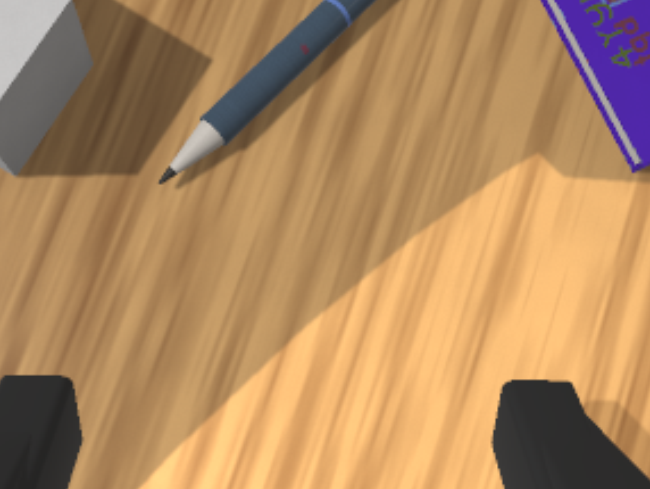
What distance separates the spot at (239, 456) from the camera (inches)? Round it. Around 11 in.
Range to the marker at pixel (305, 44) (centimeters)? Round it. Around 31 cm.
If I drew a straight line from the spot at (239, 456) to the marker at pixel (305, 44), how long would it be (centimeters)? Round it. Around 15 cm.
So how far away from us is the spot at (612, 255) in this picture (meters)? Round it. Around 0.33 m.
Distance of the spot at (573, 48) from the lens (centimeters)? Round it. Around 34 cm.
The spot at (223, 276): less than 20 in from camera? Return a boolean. True
